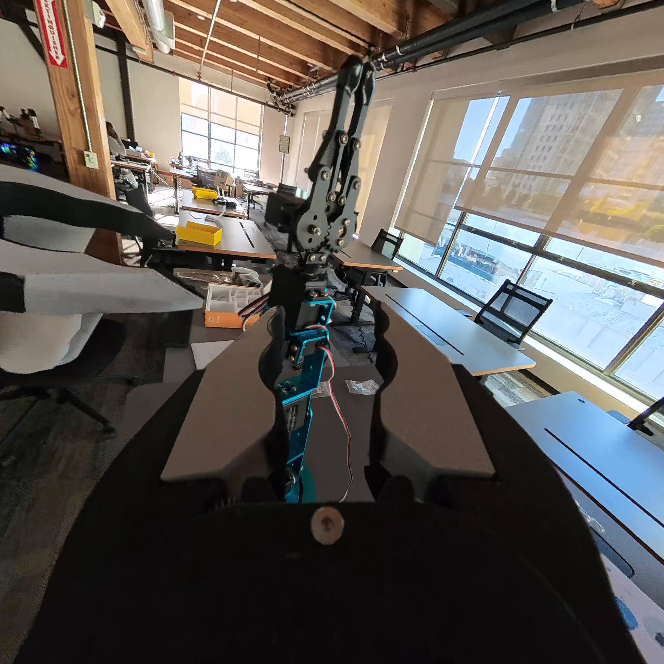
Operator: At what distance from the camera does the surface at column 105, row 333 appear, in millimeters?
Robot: 1469mm
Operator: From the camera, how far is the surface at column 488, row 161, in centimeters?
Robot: 368.5cm
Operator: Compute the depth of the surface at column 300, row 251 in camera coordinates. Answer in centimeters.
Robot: 18.1cm
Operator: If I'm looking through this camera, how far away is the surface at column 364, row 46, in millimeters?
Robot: 4123mm
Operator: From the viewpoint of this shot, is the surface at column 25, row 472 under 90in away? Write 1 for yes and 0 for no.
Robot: 1
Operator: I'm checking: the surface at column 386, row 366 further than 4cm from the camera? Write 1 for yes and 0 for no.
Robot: 1
